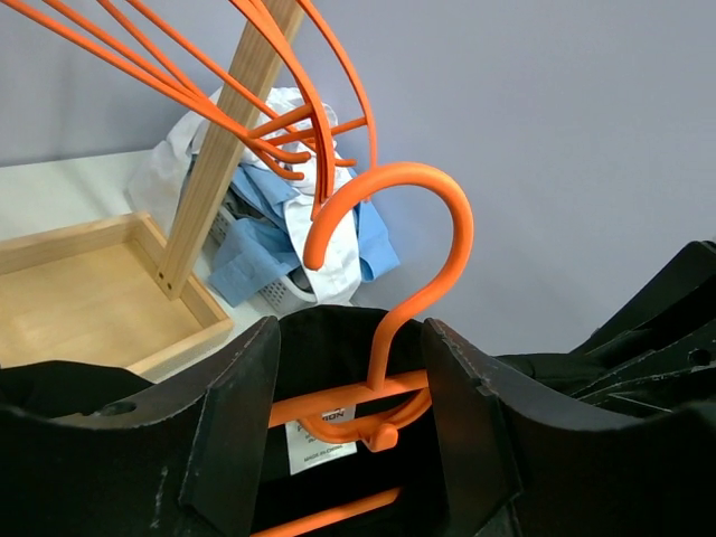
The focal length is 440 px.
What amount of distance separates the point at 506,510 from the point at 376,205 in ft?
2.618

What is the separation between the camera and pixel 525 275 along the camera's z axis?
0.735 meters

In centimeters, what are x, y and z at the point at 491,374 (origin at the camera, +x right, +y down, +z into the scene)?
(2.9, 2.2, 9.4)

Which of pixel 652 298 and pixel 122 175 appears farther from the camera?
pixel 122 175

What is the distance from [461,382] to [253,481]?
0.190 ft

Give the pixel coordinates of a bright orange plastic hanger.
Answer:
(396, 171)

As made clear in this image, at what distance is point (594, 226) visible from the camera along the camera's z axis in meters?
0.650

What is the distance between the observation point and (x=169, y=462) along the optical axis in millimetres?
60

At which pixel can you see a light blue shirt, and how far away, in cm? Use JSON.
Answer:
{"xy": [251, 262], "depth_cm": 66.7}

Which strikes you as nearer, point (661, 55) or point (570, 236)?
point (661, 55)

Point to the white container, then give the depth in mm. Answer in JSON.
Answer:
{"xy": [282, 294], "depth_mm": 694}

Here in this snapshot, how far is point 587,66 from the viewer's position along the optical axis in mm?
590

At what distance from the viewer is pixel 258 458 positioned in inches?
4.55

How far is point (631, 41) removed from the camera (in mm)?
556

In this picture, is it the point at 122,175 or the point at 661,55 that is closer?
the point at 661,55

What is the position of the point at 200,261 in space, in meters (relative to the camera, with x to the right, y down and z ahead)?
(-0.267, -0.019, 0.732)

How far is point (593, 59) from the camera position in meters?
0.584

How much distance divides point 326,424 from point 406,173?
0.102m

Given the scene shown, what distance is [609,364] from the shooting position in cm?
23.0

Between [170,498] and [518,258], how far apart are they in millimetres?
733
